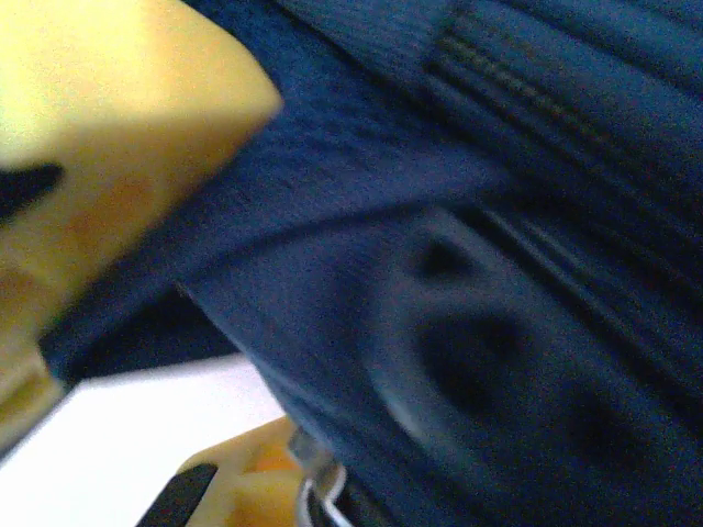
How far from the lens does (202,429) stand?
169mm

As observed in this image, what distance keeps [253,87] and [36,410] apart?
0.05m

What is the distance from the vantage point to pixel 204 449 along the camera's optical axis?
165mm

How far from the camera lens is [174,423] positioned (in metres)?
0.18

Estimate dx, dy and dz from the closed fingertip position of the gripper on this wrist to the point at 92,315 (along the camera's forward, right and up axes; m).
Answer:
(-0.044, -0.031, 0.028)

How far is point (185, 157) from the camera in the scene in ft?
0.15

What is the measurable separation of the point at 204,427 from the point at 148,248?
14.0 cm

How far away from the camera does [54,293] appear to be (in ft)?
0.15

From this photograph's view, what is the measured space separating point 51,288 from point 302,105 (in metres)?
0.04

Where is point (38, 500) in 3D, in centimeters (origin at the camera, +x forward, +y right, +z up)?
(19.4, -14.1, -10.7)

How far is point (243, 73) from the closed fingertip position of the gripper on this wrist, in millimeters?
72

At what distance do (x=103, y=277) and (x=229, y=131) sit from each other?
0.02 meters

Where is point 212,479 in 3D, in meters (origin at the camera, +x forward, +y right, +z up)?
(0.060, -0.019, -0.030)

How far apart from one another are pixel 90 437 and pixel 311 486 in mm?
181

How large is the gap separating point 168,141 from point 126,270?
0.02 meters

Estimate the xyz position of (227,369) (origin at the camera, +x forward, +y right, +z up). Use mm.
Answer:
(174, -49, -43)

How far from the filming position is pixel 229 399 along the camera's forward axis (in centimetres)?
16.9

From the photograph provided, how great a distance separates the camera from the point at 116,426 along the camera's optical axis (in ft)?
0.62

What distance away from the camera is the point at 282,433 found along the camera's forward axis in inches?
2.94

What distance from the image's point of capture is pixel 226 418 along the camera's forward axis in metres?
0.17
